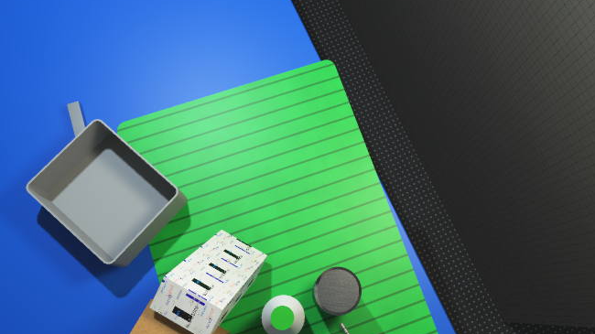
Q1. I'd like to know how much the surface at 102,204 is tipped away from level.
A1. 0°

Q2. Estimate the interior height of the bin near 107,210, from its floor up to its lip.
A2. 3 inches

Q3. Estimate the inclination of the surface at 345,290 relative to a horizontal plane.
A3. 0°

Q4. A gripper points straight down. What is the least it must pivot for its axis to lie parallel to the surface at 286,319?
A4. 90°

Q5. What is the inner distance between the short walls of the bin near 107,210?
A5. 7 inches

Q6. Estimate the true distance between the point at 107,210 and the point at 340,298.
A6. 16 inches

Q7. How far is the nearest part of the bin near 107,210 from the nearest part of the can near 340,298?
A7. 10 inches

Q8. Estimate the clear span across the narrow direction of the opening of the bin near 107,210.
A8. 6 inches

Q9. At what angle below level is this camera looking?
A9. 76°

